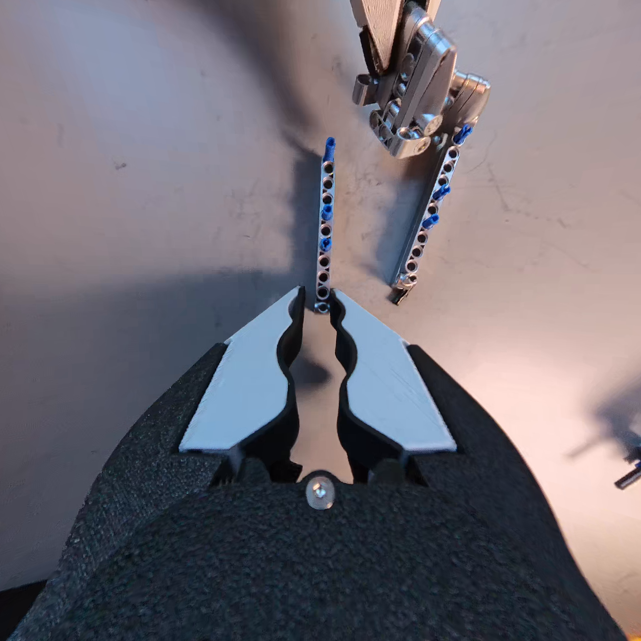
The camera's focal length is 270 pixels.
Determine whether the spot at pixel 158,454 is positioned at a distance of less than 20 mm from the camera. No
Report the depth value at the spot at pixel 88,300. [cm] 14.6
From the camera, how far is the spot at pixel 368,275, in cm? 15.7
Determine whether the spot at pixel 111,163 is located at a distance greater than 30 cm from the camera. No
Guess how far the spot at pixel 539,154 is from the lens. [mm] 162
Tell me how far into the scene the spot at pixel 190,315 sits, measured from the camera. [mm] 150
